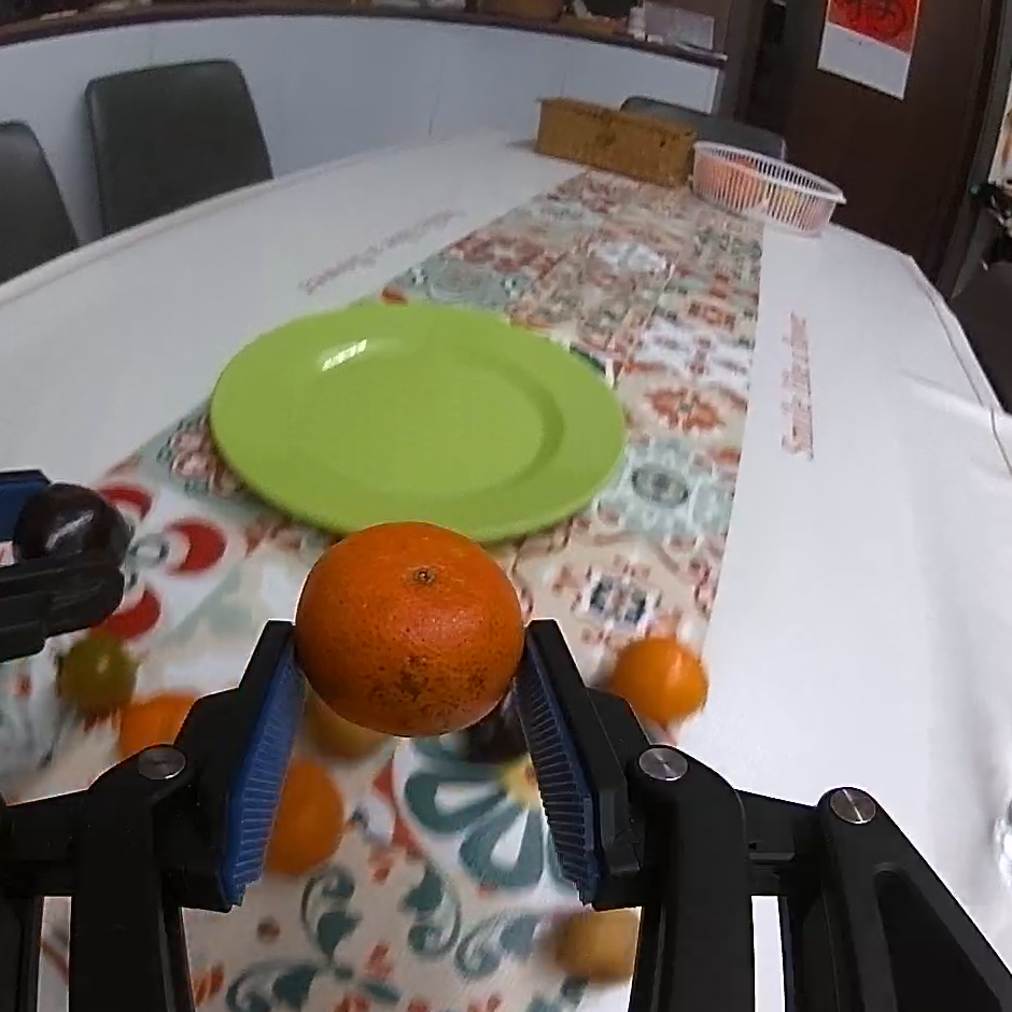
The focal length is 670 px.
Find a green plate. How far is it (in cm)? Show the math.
Location: (367, 413)
Opposite edges: (210, 407), (623, 434)
Apparent size = √((623 - 210)² + (434 - 407)²) = 414 px
Actual size ≈ 21.4 cm
Depth = focal length × actual size / apparent size = 670 × 21.4 / 414 = 34.6 cm
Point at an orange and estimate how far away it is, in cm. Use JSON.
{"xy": [409, 628], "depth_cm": 10.4}
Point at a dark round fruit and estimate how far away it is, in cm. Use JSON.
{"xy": [62, 521], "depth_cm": 13.1}
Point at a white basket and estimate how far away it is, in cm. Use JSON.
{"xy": [756, 185], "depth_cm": 80.8}
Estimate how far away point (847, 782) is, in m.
0.196
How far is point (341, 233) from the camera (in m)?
0.614
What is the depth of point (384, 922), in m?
0.162
